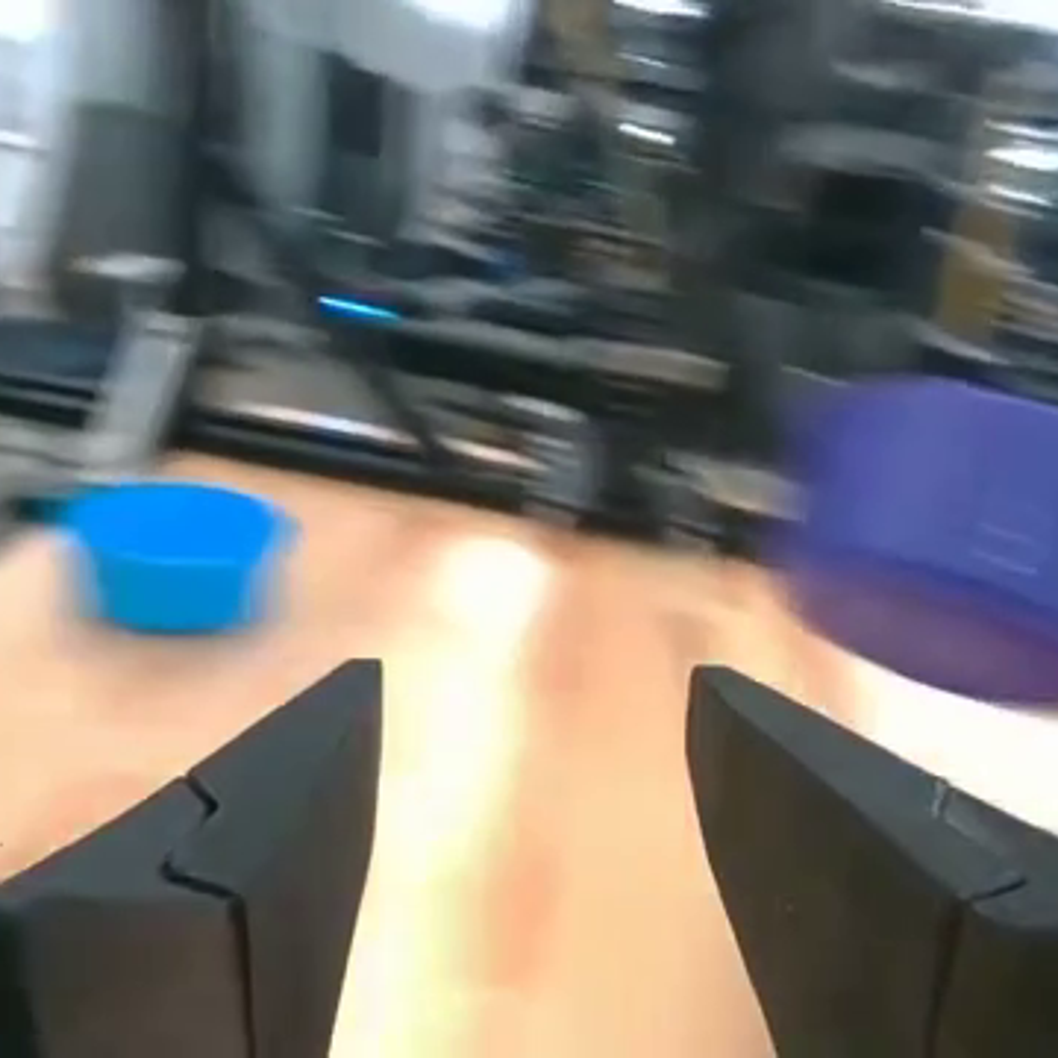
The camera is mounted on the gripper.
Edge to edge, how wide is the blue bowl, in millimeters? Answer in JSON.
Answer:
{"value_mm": 94}
